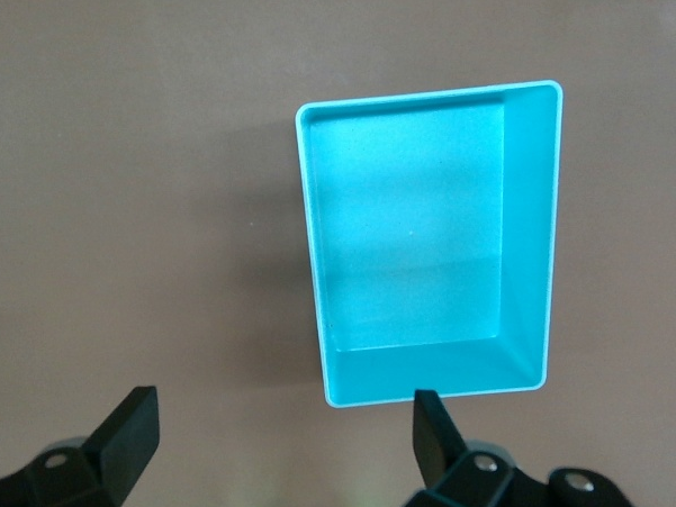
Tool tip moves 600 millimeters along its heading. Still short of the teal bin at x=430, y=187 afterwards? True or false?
False.

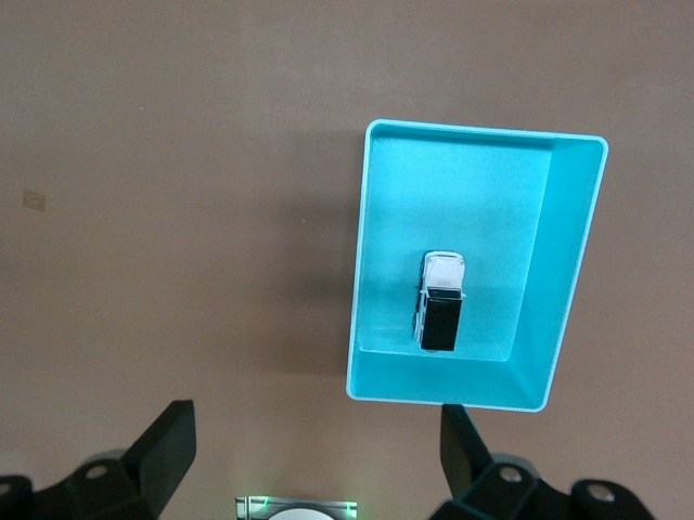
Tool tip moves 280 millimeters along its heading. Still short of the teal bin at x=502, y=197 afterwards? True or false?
True.

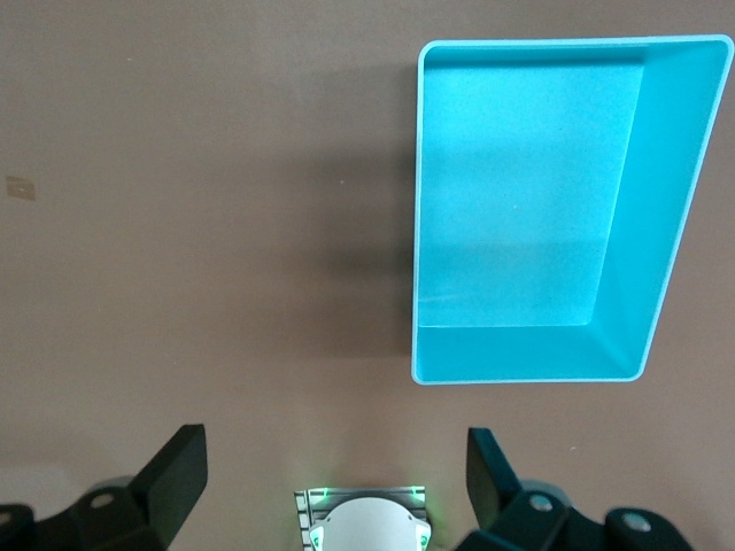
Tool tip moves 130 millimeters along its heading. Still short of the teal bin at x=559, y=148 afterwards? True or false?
True.

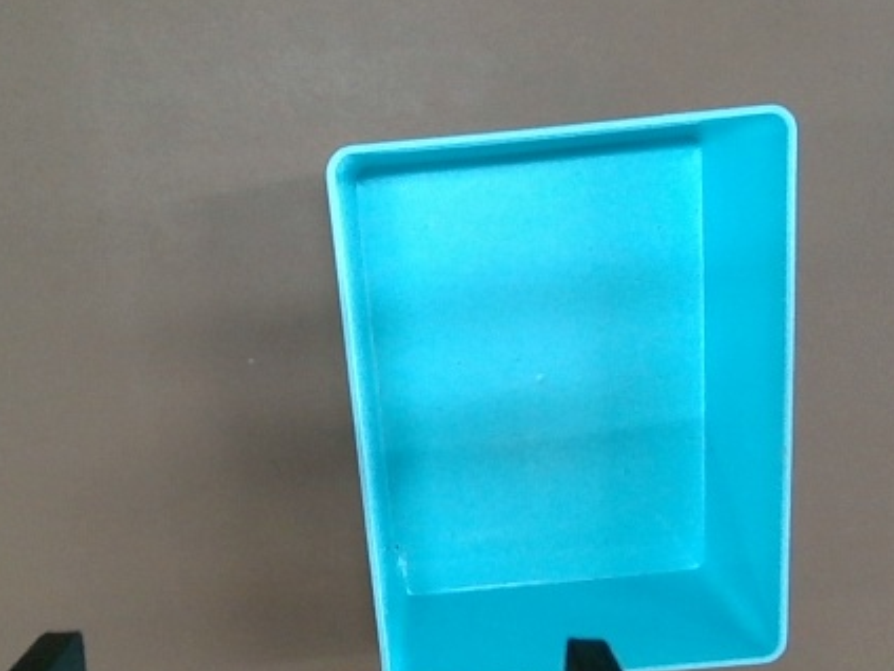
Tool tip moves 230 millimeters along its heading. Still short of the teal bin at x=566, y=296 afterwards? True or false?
True.

